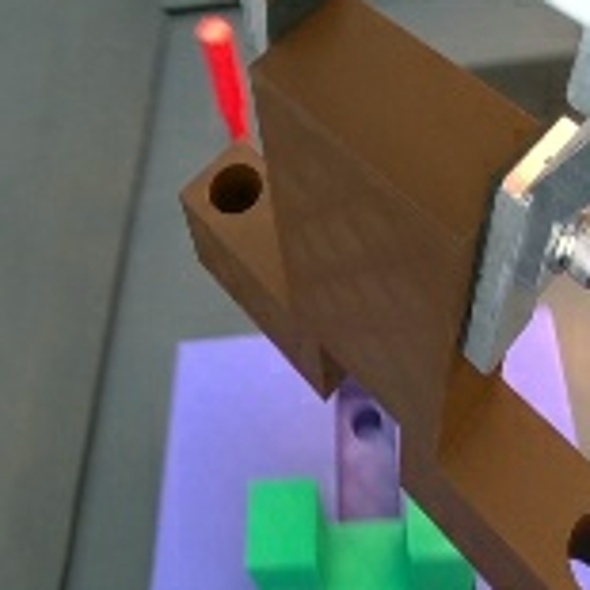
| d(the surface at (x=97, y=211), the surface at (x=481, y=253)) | 42.1 centimetres. |
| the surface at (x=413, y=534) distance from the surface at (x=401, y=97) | 15.9 centimetres. |
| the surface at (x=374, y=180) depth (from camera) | 12.6 centimetres. |
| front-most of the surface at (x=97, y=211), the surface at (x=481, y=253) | The surface at (x=481, y=253). |
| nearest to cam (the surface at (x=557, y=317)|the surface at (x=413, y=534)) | The surface at (x=413, y=534). |
